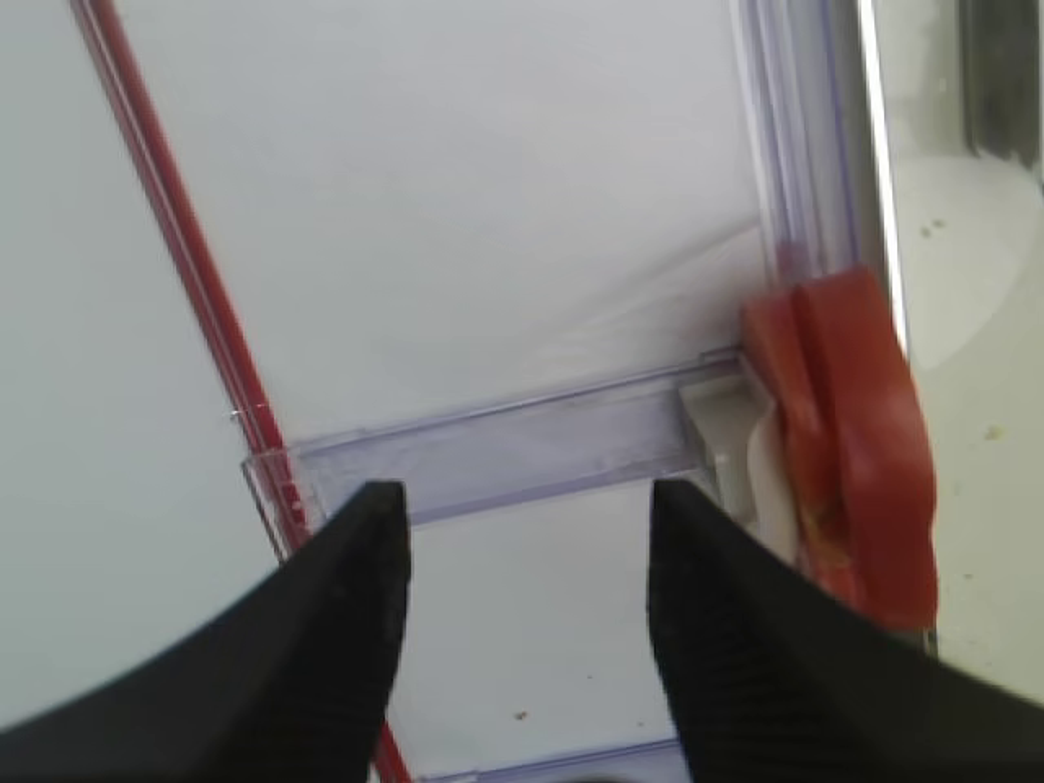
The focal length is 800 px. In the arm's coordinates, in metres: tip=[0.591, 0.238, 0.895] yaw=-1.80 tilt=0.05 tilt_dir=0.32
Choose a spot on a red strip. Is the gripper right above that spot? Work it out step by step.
Red strip: pixel (106, 41)
Spot straight below the gripper: (534, 320)
Error right in the picture ≈ -0.110 m
Error up in the picture ≈ 0.075 m
Picture right, in the arm's axes = (cos(yaw), sin(yaw)) = (cos(-1.80), sin(-1.80)) = (-0.227, -0.974)
Picture up, in the arm's axes = (-sin(yaw), cos(yaw)) = (0.974, -0.227)
Move = error right * picture right + error up * picture up = -0.110 * (-0.227, -0.974) + 0.075 * (0.974, -0.227) = (0.098, 0.090) m
New position = tip + move = (0.591, 0.238) + (0.098, 0.090) = (0.689, 0.328) m
Distance to move = sqrt(0.098^2 + 0.090^2) = 0.133 m
Lined up (within 0.02 m)? 0.133 >= 0.02, so no
